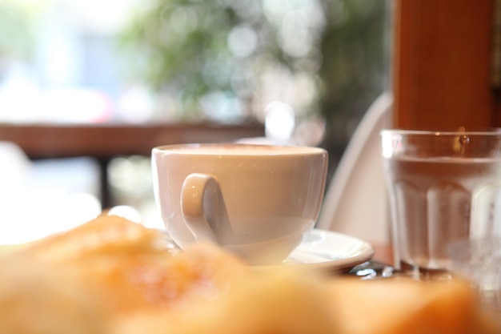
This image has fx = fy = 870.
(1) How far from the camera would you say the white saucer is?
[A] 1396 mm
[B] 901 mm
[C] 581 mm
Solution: C
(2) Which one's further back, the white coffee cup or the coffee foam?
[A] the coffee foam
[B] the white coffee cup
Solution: A
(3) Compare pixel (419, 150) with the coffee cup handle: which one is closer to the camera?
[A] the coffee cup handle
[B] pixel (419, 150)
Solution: A
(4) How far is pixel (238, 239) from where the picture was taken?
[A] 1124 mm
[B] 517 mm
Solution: B
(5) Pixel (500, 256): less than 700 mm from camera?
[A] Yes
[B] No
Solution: A
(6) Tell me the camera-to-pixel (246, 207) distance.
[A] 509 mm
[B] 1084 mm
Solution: A
